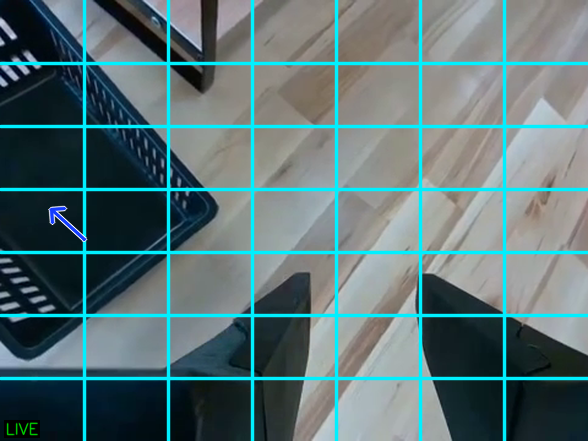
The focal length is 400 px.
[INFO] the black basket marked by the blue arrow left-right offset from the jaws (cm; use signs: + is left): +18.0
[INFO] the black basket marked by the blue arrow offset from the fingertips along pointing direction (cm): 12.7
